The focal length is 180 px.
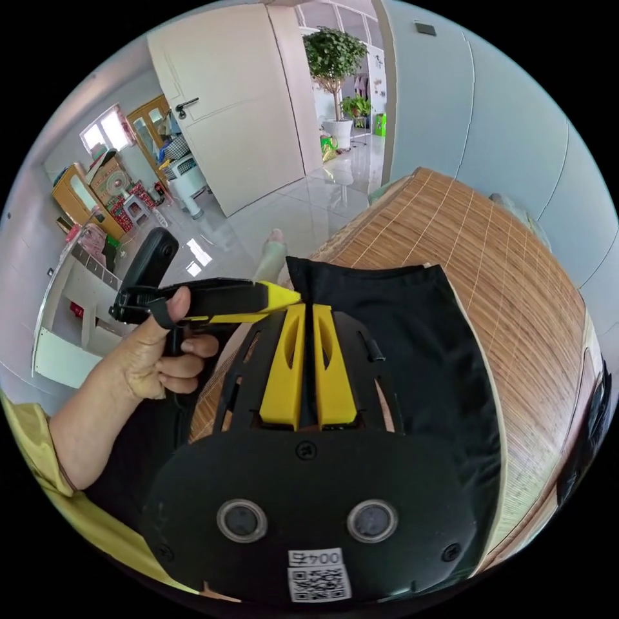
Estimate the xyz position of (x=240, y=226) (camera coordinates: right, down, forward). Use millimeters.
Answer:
(-560, -693, 1241)

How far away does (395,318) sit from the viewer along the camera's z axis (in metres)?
0.226

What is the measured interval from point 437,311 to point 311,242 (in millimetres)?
1003

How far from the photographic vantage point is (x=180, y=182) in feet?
3.515

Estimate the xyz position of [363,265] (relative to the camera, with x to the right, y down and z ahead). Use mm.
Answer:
(83, -80, 276)

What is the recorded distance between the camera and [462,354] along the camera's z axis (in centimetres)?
19.0

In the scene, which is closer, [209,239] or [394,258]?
[394,258]

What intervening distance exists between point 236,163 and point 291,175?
535 millimetres

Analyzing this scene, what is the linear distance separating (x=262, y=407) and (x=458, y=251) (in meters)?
0.391

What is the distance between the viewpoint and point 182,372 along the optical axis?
13.2 cm

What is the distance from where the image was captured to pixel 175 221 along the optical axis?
4.940 ft

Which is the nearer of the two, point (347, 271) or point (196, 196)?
point (347, 271)

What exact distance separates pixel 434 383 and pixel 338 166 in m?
2.161

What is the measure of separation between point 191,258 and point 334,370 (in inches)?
60.18

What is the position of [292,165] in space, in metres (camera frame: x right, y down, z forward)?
(-0.180, -1.369, 1.305)

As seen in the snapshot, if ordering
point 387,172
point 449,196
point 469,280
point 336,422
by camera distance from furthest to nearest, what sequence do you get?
point 387,172 → point 449,196 → point 469,280 → point 336,422

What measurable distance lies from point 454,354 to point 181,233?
80.67 inches

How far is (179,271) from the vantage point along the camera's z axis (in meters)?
1.153

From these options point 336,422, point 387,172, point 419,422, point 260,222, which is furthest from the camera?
point 260,222

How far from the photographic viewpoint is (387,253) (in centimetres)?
27.9

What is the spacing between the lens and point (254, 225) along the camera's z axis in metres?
1.218

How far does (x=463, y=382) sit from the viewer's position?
0.177m
